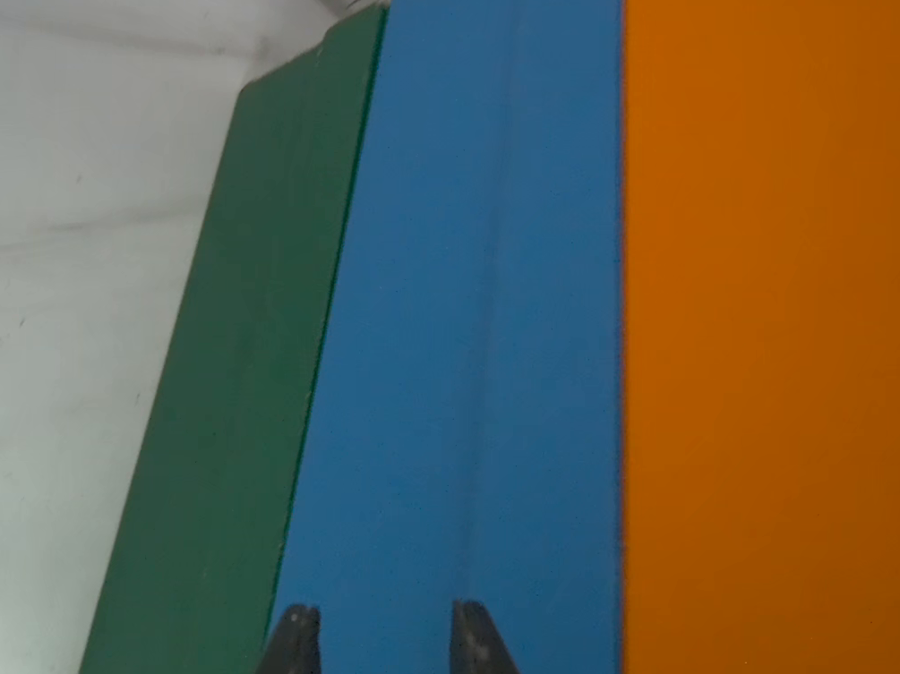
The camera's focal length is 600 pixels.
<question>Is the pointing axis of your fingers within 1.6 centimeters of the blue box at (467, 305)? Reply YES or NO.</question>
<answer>NO</answer>
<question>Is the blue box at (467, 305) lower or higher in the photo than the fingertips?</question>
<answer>higher</answer>
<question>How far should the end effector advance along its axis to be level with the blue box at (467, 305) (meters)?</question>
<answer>0.119</answer>
